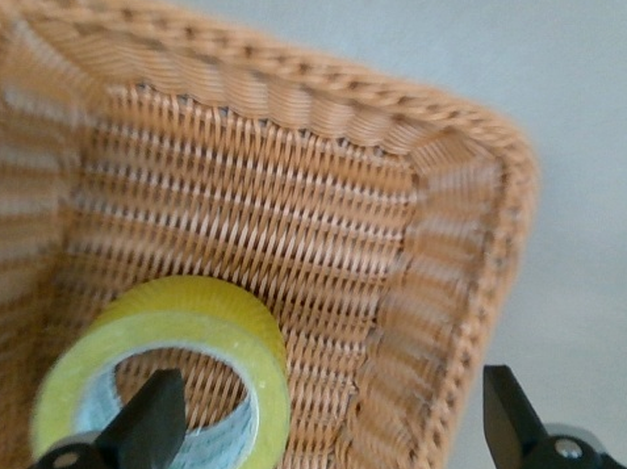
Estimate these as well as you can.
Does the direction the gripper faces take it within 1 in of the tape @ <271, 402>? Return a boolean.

false

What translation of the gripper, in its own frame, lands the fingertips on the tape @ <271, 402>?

left by 1.2 in, then down by 1.7 in, then forward by 2.3 in

